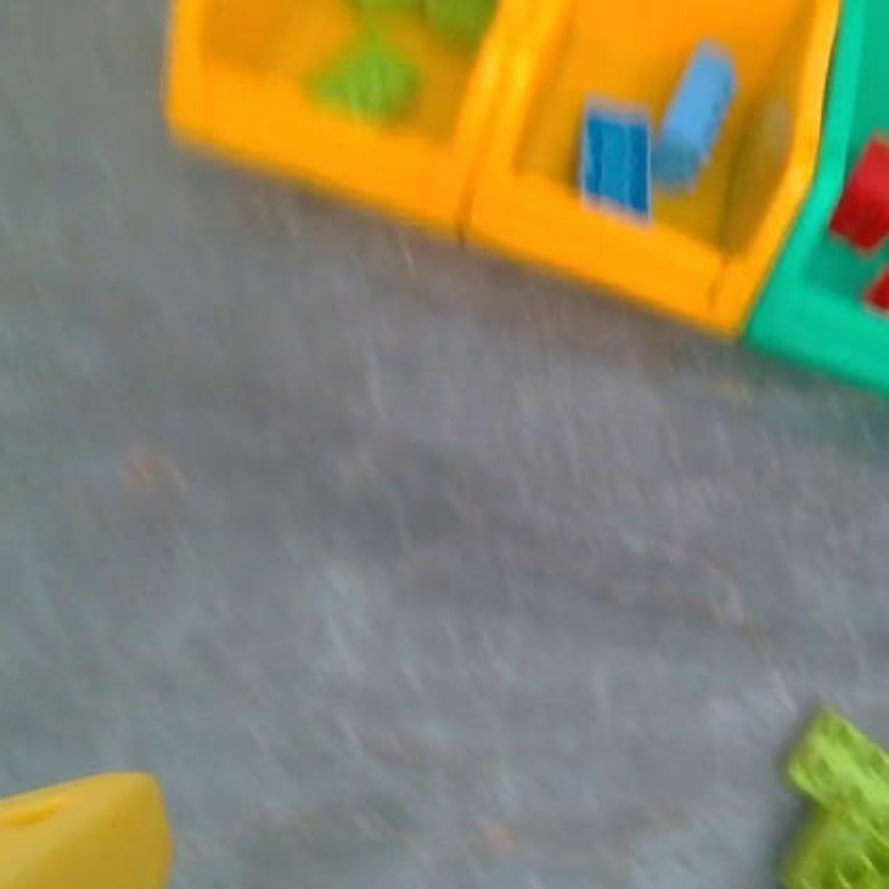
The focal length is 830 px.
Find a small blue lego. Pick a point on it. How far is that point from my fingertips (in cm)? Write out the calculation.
Where the fingertips would meet: at (551, 816), depth ≈ 9.4 cm
Small blue lego: at (708, 85), depth ≈ 37.9 cm
Ahead = object depth - fingertip depth = 37.9 - 9.4 = 28.5 cm
Right of the fingertips ≈ 7.6 cm
Down from the fingertips ≈ -22.9 cm
Distance = √(ahead² + right² + down²) = √(28.5² + 7.6² + (-22.9)²) = 37.3 cm
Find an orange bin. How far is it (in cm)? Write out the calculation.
Location: (700, 262)
Opposite edges: (499, 107), (812, 176)
Size in pixels = √((812 - 499)² + (176 - 107)²) = 321 px
Physical size ≈ 12.0 cm
Depth = focal length · physical size / size in pixels = 830 · 12.0 / 321 = 31.0 cm
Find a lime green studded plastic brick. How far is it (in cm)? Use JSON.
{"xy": [839, 769], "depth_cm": 30.5}
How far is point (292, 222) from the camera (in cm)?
35.0
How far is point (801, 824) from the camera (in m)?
0.305
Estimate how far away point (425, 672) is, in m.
0.296
